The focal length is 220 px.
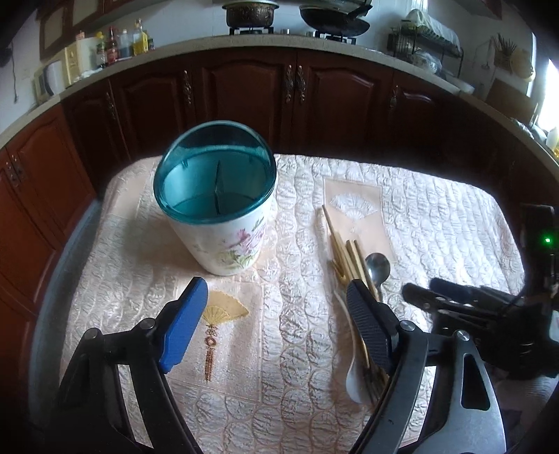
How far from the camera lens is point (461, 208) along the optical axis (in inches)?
12.55

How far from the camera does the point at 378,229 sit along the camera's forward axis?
0.305 metres

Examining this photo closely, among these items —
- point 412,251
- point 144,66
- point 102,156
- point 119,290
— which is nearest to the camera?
point 119,290

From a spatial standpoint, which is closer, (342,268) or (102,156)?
(342,268)

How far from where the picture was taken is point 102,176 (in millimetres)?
911

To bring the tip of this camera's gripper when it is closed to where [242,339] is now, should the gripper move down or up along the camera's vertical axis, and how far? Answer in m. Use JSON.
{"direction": "down", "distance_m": 0.080}

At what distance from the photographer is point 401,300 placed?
0.231 m

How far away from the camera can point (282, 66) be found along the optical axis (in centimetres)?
62.3

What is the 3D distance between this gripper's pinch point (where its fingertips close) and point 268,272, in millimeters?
129

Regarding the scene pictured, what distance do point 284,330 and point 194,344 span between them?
0.097m

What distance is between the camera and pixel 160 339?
0.065 meters

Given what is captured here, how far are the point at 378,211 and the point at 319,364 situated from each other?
246mm

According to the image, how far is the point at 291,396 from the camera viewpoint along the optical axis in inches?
6.31

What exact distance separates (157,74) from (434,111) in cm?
120.8

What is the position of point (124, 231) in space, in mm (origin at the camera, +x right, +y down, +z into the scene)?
(-226, 3, 264)

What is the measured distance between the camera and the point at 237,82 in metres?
0.663

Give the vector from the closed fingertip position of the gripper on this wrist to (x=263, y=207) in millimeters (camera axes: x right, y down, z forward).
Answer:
(-11, -53, 55)

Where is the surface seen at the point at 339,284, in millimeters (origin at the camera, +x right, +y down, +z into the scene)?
(78, 68, 250)

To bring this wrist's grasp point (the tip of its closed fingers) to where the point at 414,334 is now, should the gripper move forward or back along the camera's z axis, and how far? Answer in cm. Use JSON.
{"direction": "back", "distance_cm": 6.8}

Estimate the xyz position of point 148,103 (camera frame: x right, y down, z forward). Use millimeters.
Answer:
(-538, -528, 675)

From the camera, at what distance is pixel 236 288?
0.241 metres

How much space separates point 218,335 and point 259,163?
0.184m

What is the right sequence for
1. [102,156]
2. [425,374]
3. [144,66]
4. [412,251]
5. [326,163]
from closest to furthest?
[425,374]
[412,251]
[326,163]
[144,66]
[102,156]

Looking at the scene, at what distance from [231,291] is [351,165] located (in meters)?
0.268

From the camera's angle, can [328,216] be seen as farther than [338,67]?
No

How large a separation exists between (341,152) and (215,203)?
85.2cm

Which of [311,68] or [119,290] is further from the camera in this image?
[311,68]
